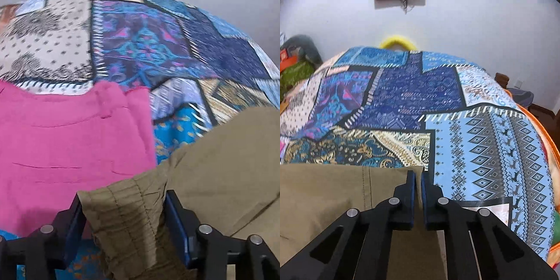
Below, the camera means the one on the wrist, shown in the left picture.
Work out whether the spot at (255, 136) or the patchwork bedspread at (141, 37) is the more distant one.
Probably the patchwork bedspread at (141, 37).

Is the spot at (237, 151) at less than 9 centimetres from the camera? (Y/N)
N

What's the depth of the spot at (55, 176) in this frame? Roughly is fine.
Around 14 centimetres.

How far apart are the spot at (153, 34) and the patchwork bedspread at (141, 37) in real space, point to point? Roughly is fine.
Estimated: 3 centimetres.

